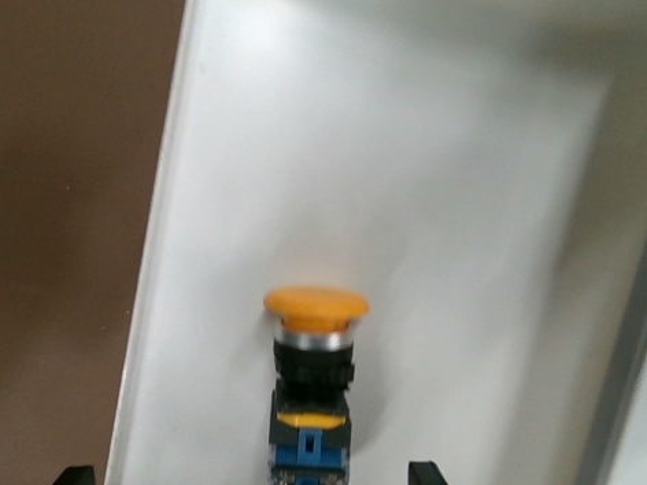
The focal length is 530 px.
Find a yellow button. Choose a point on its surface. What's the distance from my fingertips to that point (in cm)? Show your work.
Where the fingertips would meet: at (253, 473), depth ≈ 16.4 cm
Yellow button: at (307, 308), depth ≈ 19.5 cm
Ahead = object depth - fingertip depth = 19.5 - 16.4 = 3.1 cm
Right of the fingertips ≈ 1.8 cm
Down from the fingertips ≈ -4.9 cm
Straight-line distance = √(ahead² + right² + down²) = √(3.1² + 1.8² + (-4.9)²) = 6.1 cm
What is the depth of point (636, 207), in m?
0.197
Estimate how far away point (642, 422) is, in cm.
16.6
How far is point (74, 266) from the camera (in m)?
0.431
